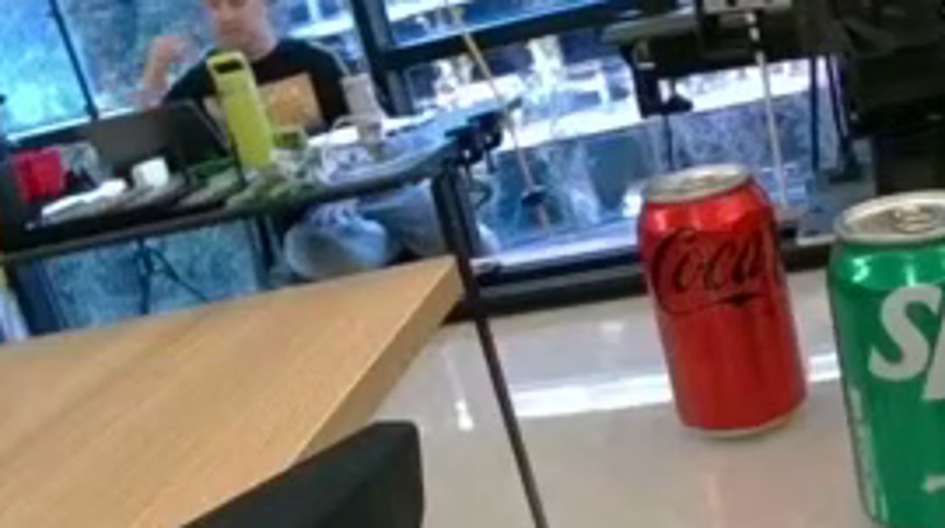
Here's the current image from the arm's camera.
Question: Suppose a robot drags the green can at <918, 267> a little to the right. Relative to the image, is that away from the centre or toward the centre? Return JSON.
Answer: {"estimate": "away from the centre"}

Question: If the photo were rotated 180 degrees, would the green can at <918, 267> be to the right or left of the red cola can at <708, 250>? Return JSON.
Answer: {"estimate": "left"}

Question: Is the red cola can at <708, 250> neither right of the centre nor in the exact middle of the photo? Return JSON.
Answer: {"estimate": "no"}

